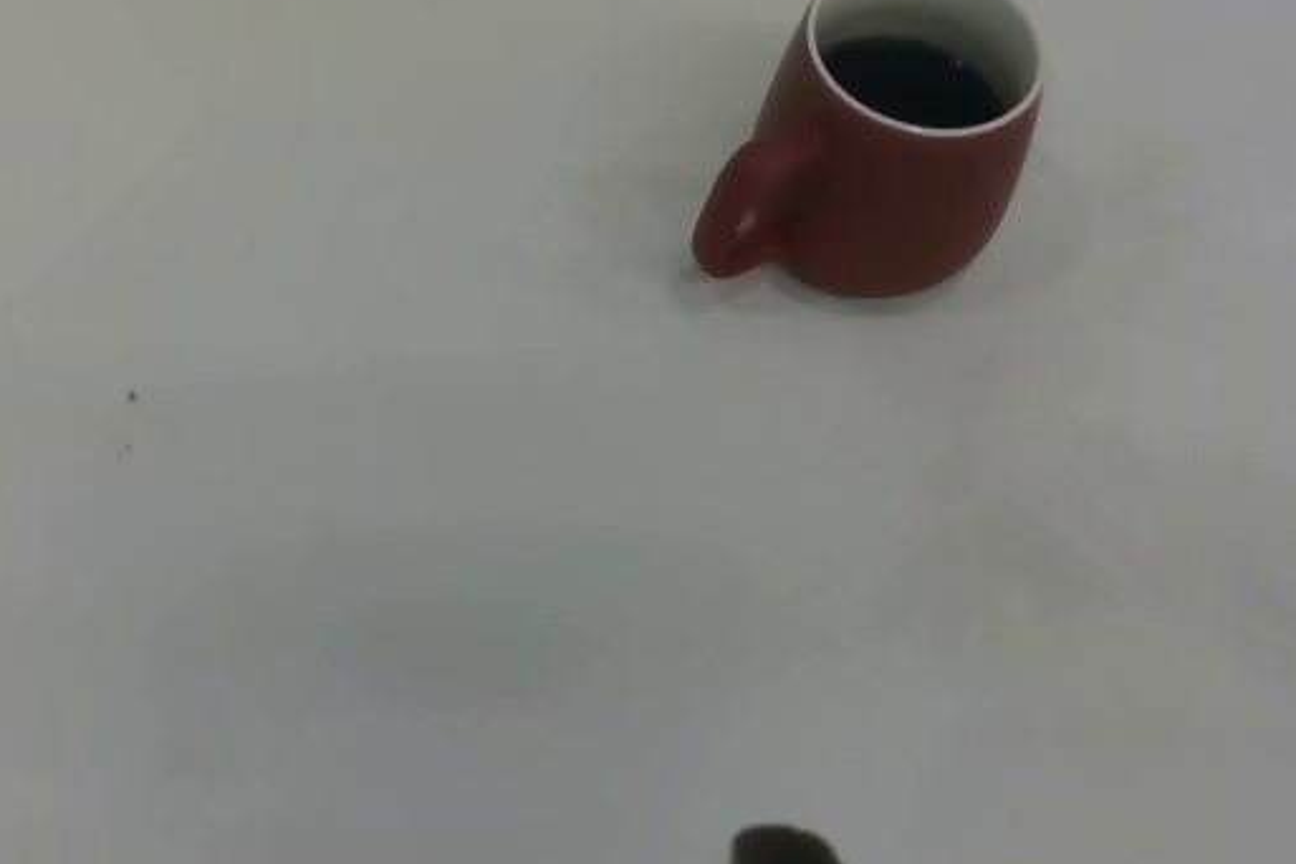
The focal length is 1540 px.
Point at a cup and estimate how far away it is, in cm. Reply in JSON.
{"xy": [882, 150], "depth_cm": 49.2}
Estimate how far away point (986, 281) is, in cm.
57.4
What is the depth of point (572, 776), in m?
0.485
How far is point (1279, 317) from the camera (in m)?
0.571
